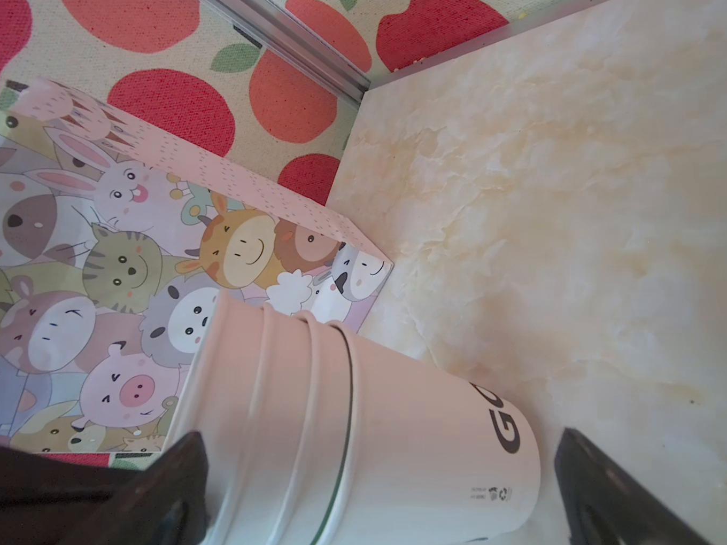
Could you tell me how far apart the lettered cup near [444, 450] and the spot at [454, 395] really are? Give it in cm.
2.6 cm or so.
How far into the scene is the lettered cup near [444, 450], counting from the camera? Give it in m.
I'd say 0.147 m.
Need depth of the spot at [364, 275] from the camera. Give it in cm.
The depth is 31.6 cm.
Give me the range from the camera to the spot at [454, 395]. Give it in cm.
It's 16.7 cm away.
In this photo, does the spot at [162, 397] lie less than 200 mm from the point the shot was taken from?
No
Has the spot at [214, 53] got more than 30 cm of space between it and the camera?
Yes
